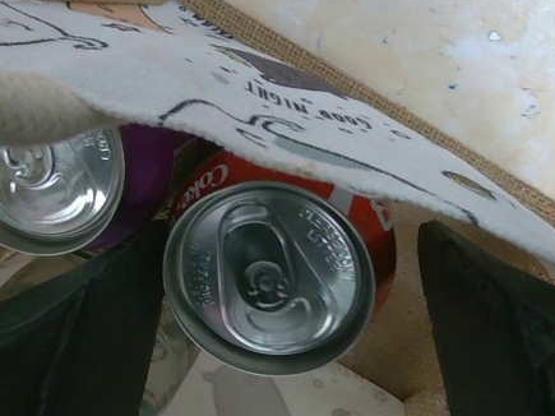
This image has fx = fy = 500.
Distance of the surface at (217, 180) from the lens? ~4.8 inches.
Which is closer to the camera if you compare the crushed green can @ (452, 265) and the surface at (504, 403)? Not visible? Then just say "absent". absent
Does this frame include the purple can? (Y/N) Y.
Tell me the distance between the camera and the red can @ (269, 278). Not visible? Then just say "absent". ~4.8 inches.
